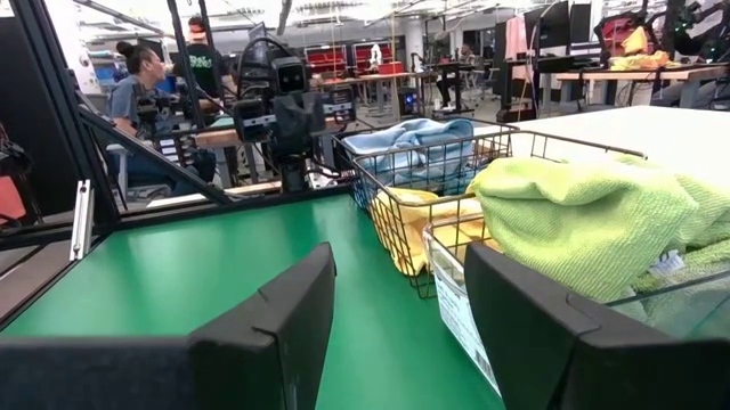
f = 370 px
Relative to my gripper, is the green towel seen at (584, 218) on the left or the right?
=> For the green towel seen at (584, 218), it's right.
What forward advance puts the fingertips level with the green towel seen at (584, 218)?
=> Roughly 13 centimeters.
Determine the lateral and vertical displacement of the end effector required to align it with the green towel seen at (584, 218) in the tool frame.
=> You'd move 14 centimeters right and 4 centimeters down.
